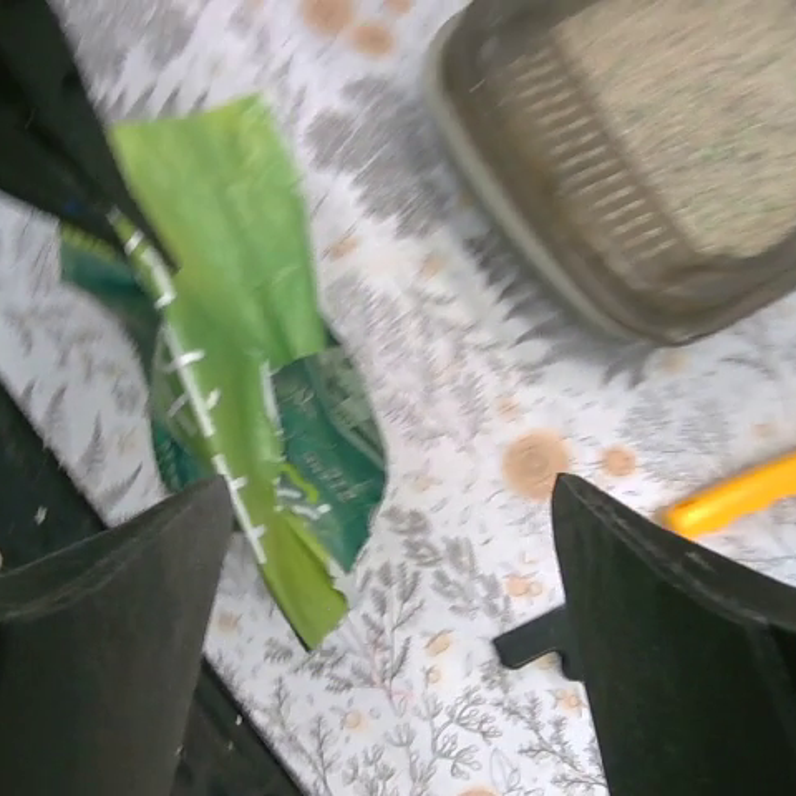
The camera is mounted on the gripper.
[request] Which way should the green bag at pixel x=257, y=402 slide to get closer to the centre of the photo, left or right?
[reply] right
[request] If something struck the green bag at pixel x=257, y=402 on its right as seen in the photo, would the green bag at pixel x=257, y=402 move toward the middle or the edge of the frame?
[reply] the edge
